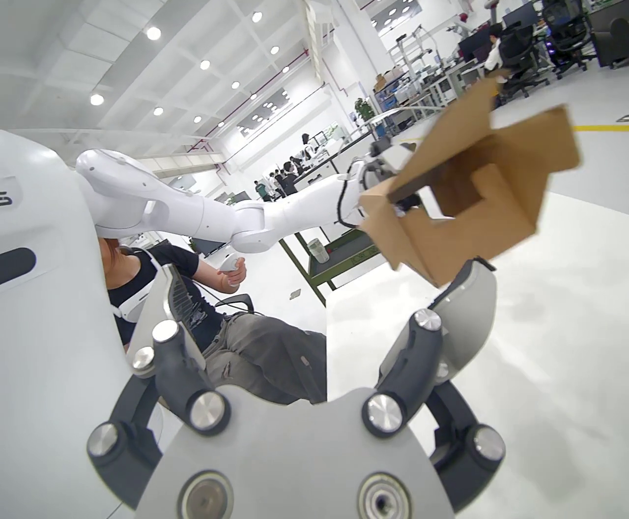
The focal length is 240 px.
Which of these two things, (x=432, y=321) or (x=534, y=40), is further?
(x=534, y=40)

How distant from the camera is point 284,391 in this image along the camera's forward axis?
68.7 cm

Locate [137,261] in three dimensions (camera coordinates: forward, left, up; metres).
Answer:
(0.730, 0.511, -0.026)

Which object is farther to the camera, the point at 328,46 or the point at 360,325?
the point at 328,46

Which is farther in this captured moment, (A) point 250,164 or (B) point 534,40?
(A) point 250,164

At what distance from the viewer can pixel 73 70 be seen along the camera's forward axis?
2896 mm

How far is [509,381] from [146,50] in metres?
5.209

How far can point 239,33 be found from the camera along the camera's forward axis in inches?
167.40

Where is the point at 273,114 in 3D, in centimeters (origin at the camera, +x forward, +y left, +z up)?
(604.7, 73.6, 361.1)

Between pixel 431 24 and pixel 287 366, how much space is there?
717.6 centimetres

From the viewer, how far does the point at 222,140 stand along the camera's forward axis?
583.9cm

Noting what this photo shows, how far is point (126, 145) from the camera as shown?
4678 millimetres

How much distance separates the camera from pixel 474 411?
0.907 feet

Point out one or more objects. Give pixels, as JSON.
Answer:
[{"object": "carton", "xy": [472, 196]}]

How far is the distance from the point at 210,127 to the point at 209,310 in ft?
21.057

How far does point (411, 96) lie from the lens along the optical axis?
4.986 meters

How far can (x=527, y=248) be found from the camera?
40.4cm

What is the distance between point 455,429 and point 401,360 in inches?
1.00
